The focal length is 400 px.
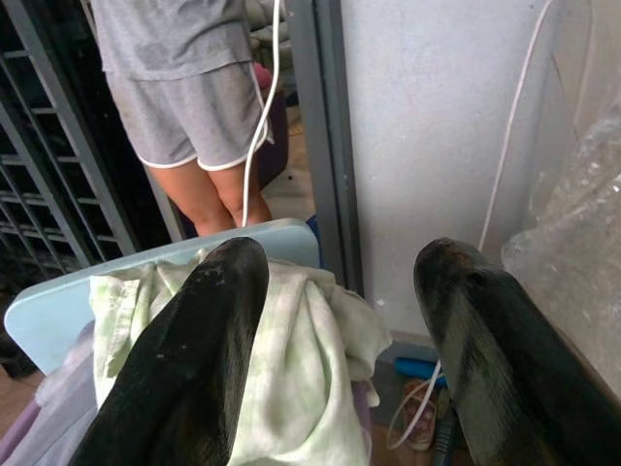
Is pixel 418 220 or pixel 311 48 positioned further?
pixel 418 220

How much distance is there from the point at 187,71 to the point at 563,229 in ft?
2.609

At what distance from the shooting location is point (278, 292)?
11.07 inches

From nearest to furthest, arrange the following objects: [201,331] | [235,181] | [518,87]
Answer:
1. [201,331]
2. [518,87]
3. [235,181]

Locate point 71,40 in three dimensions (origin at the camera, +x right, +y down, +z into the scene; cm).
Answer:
(-61.3, -47.3, 98.8)

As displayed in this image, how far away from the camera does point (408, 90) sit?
72.8cm

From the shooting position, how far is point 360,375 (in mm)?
324

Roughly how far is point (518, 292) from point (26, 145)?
4.391ft

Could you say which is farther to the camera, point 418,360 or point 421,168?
point 418,360

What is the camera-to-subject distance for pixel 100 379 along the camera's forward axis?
10.13 inches

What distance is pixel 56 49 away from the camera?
0.960 metres

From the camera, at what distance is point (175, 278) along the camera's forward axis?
310 millimetres

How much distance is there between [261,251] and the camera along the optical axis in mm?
106

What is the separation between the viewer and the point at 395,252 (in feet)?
3.007

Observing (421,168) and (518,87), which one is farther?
(421,168)

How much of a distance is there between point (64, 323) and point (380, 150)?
2.026 ft

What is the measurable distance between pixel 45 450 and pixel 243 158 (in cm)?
75.6

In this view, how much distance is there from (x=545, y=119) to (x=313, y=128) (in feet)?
1.331

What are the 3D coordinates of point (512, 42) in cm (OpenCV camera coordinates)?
(31.6, -29.7, 62.6)

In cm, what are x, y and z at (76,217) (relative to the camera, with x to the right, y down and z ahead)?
(-75.2, -3.3, 123.3)

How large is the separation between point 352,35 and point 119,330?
0.639 metres

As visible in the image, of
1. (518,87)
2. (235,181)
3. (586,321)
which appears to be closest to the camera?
(586,321)

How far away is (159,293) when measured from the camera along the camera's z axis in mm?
302
